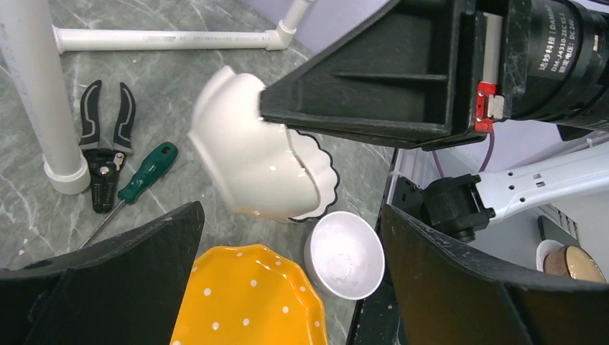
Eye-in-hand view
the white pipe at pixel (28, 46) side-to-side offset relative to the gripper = Left: 140 mm
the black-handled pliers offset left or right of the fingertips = Left: 223 mm
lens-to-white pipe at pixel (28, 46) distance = 162 mm
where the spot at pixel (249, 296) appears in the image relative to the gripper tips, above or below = Below
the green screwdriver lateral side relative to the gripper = Left
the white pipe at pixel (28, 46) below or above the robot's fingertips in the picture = Above
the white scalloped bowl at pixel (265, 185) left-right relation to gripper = Left
